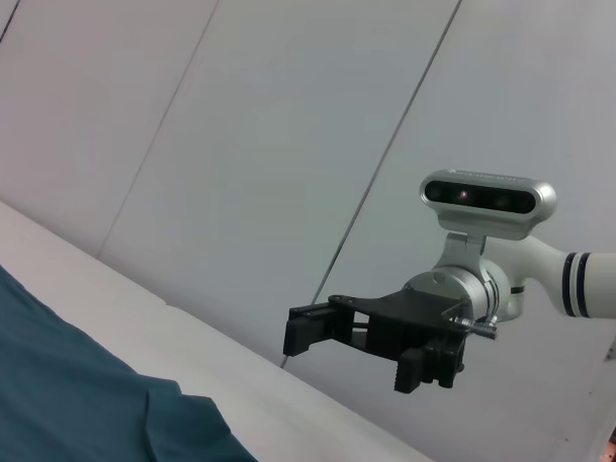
Report the depth value at the spot at pixel (111, 337). No need to be exact.
68 cm
Work out how far the spot at pixel (140, 65) is from the camera's viewpoint. No need to be exact.
107 cm
Which is more close to camera, the spot at pixel (321, 423) or the spot at pixel (508, 94)?
the spot at pixel (321, 423)
Any idea how far the spot at pixel (119, 339) is from the spot at pixel (296, 393)? No need to be exact.
25 cm
Which is closer to where the photo was taken from, the spot at pixel (257, 69) or the spot at pixel (296, 393)?
the spot at pixel (296, 393)
What's the camera's distance to the spot at pixel (119, 339)? No need to be exact.
68 cm
